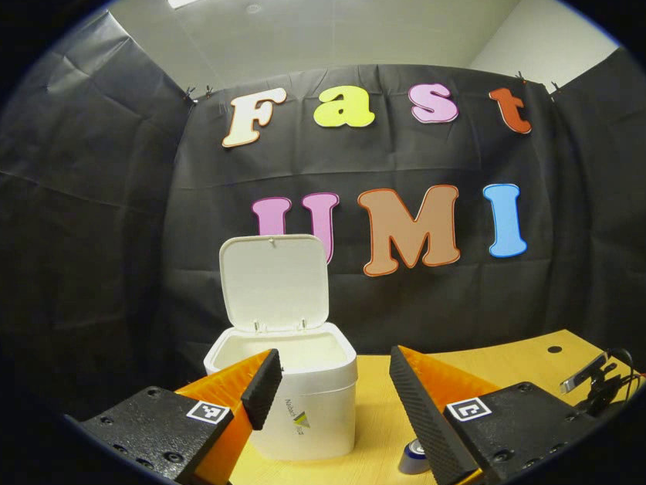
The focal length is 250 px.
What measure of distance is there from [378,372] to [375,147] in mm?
812

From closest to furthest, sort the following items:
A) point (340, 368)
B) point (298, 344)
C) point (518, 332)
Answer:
point (340, 368) < point (298, 344) < point (518, 332)

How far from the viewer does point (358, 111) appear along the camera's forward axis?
77.2 centimetres

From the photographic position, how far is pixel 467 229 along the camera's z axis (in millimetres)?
688

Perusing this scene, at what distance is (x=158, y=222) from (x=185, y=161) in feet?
1.033

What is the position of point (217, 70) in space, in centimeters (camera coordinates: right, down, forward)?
(-97.5, -170.8, 149.6)

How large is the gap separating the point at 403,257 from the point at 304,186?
425 millimetres

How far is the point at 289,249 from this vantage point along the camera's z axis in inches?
16.54

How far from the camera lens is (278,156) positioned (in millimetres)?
835

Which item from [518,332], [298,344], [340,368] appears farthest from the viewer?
[518,332]

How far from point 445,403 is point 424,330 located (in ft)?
2.531

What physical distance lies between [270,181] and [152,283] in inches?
24.60

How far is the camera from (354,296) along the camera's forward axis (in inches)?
30.86

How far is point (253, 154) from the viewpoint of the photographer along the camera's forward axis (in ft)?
2.806

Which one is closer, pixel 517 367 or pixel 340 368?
pixel 340 368

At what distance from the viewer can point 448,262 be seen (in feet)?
2.334

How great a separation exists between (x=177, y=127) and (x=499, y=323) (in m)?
1.562

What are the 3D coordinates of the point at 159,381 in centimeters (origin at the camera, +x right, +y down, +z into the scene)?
(-62.8, 60.5, 62.0)

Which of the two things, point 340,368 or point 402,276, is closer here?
point 340,368

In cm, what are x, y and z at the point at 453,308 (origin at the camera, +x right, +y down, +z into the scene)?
(43.1, 25.5, 70.5)

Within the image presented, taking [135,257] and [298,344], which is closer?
[298,344]

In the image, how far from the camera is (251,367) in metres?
0.121

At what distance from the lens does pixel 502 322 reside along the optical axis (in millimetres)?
647
